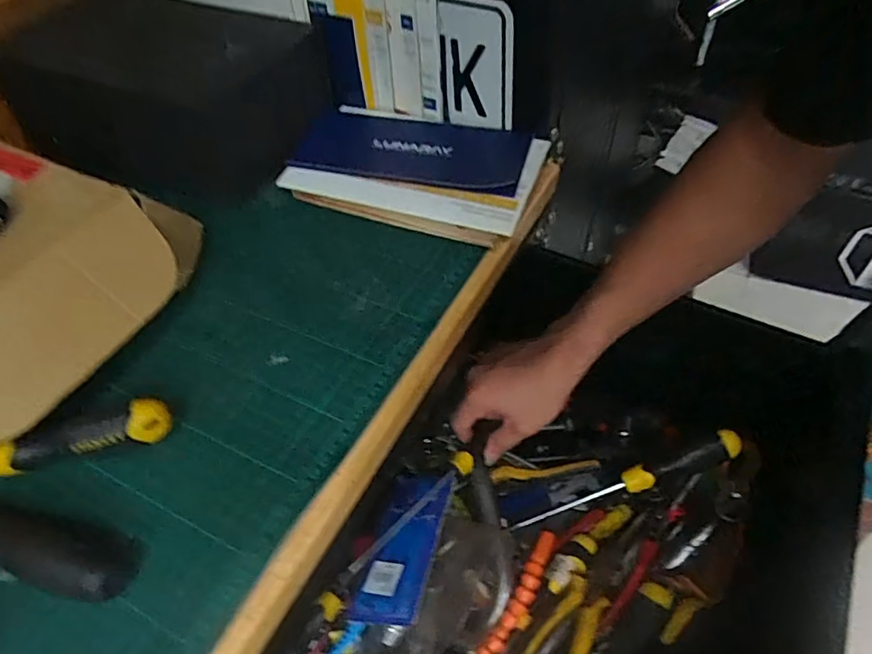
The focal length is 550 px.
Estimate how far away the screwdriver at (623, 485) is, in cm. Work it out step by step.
Edge pixels: (512, 530), (742, 440)
Actual size parallel to the image plane ≈ 24.9 cm
Size in pixels = sqrt((742 - 512)^2 + (530 - 440)^2) = 247 px
Distance = focal length * actual size / size in pixels = 550 * 24.9 / 247 = 55.4 cm
